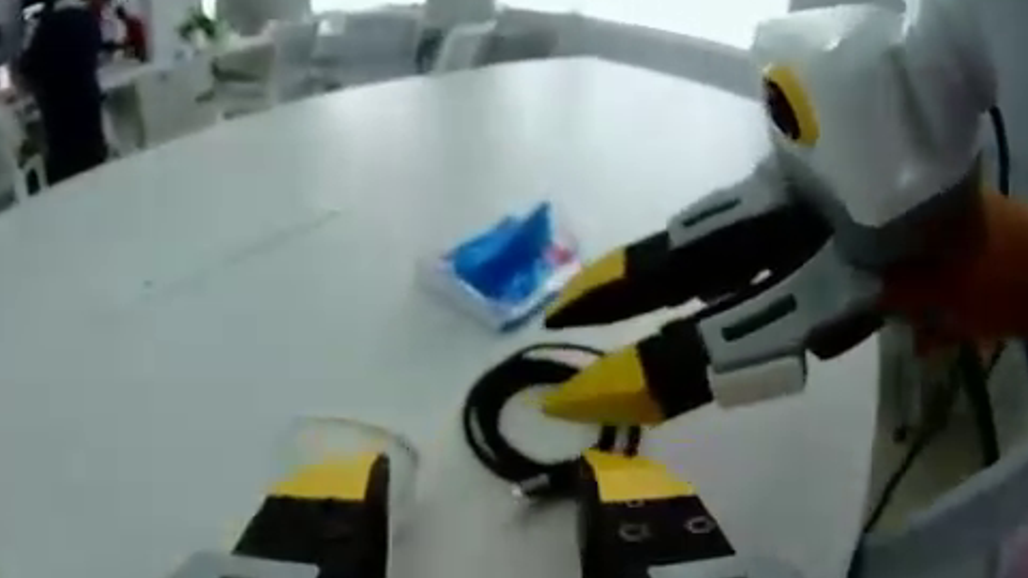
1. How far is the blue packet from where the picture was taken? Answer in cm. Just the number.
38.4
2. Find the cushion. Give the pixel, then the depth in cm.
not in the image
